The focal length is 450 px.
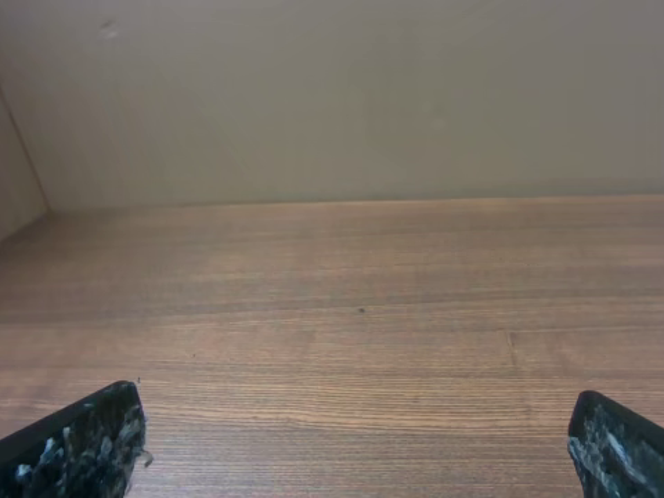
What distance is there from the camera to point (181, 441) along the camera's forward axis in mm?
305

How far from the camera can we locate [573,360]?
327 mm

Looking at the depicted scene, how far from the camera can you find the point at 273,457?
0.939 feet

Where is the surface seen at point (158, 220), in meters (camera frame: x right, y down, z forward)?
(-0.239, -0.039, 0.637)

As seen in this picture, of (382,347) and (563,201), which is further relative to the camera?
(563,201)

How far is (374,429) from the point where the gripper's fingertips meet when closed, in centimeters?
21.9

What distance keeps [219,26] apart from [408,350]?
17.89 inches

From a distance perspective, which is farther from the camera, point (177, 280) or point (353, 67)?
point (353, 67)

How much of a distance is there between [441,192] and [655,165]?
0.281m

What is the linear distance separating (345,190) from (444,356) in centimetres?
34.5

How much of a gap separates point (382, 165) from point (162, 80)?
310mm

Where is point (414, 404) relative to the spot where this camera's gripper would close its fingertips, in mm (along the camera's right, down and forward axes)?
(52, 75, 214)

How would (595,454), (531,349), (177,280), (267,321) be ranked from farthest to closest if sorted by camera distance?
(177,280), (267,321), (531,349), (595,454)

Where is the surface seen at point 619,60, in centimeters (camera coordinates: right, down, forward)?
(34.3, -22.6, 50.9)

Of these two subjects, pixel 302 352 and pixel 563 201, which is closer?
pixel 302 352

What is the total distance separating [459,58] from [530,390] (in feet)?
1.327

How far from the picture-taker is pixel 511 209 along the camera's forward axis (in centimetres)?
56.2

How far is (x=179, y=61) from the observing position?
1.926ft

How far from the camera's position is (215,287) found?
1.550 ft

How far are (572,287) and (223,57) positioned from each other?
0.487 meters

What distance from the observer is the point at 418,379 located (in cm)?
32.9

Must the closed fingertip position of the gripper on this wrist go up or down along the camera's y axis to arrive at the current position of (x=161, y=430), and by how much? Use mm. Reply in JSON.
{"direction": "down", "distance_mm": 91}

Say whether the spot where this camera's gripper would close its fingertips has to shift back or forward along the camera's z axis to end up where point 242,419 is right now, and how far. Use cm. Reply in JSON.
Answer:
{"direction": "forward", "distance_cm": 22.0}

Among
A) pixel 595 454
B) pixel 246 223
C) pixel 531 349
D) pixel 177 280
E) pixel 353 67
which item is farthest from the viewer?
pixel 246 223

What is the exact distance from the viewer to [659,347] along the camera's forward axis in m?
0.328

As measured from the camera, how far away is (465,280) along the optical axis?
436 millimetres

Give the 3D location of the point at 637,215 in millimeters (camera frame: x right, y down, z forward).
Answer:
(372, -41, 518)
